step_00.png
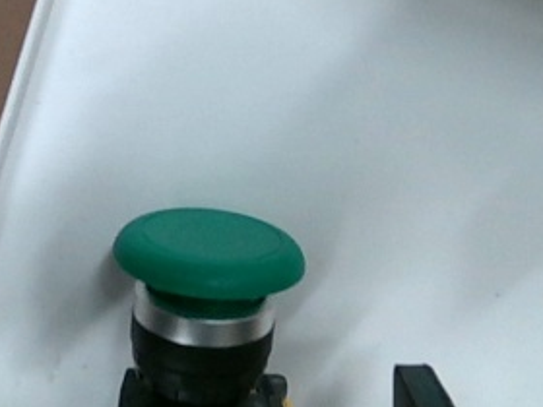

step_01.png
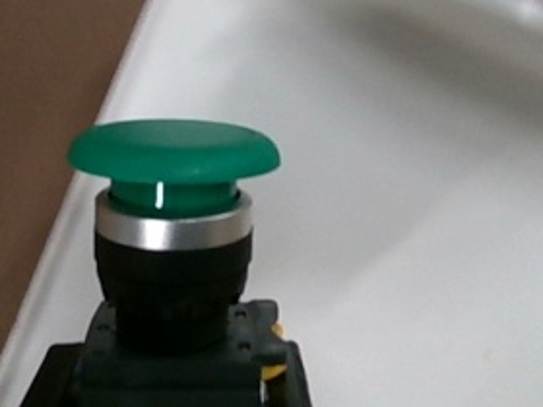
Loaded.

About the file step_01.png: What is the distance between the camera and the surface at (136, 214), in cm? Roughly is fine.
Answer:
The depth is 13cm.
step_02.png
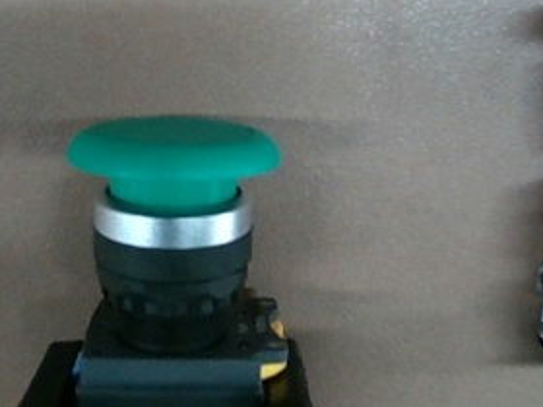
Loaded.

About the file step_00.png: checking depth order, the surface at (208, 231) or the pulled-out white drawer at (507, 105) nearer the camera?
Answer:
The surface at (208, 231), it seems.
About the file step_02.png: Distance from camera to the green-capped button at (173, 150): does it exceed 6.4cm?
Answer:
Yes
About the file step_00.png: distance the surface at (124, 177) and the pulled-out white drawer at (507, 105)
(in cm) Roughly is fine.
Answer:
About 12cm, straight-line.
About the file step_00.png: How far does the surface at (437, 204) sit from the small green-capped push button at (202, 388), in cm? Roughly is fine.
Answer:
10cm
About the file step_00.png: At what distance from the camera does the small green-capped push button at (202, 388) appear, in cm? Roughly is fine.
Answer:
About 19cm from the camera.
